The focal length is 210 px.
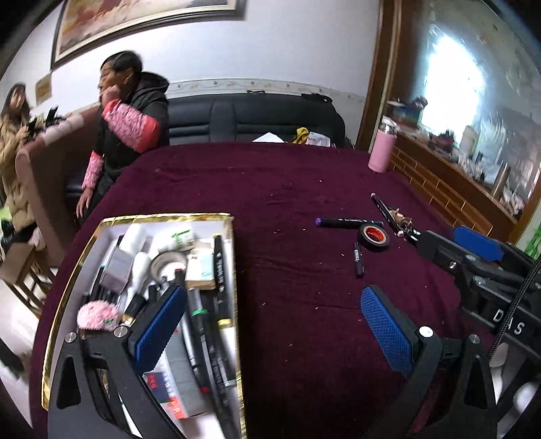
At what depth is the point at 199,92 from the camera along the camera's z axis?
130.0 cm

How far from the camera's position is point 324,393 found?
0.157 meters

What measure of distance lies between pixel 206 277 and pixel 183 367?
106 millimetres

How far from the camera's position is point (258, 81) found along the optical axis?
1.339 metres

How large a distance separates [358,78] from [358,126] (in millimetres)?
495

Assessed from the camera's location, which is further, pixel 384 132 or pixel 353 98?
pixel 353 98

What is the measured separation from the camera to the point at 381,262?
307 millimetres

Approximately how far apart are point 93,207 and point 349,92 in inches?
82.22

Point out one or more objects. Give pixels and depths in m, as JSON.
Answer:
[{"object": "gold-rimmed box", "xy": [222, 216], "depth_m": 0.294}, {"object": "worktop", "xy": [287, 188], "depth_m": 0.451}]

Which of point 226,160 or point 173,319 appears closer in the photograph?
point 173,319

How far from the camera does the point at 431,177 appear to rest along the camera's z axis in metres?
0.857

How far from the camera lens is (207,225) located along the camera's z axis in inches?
11.61

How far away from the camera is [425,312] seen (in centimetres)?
23.1

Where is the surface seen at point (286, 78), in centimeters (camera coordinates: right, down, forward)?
(13.0, -121.8, 135.1)

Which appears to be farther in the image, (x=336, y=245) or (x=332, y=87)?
(x=332, y=87)

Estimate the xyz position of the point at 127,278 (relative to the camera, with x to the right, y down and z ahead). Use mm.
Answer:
(-175, 60, 203)

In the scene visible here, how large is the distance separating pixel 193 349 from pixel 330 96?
193.4cm

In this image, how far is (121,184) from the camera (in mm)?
407
